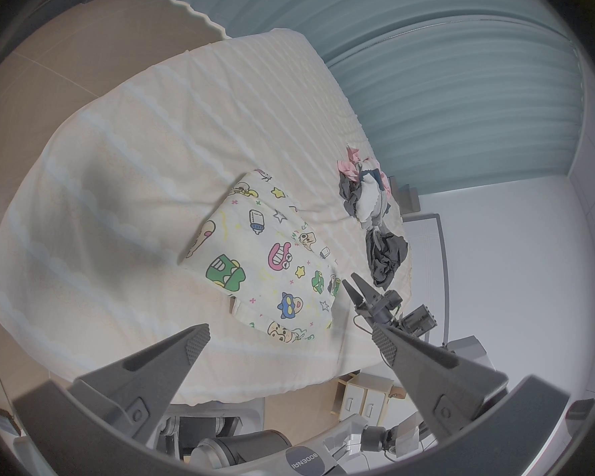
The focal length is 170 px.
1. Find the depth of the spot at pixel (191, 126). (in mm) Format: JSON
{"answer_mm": 212}
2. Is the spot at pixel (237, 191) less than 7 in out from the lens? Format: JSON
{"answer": false}
